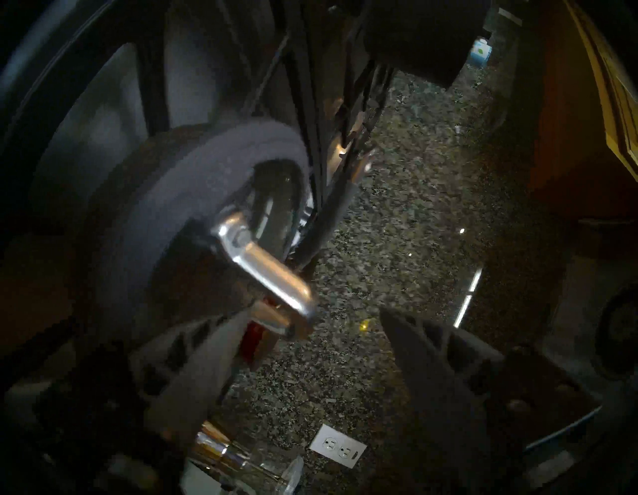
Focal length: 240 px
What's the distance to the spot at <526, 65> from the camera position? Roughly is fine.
64cm
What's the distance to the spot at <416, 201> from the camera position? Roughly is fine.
57cm
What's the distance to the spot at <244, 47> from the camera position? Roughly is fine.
13cm
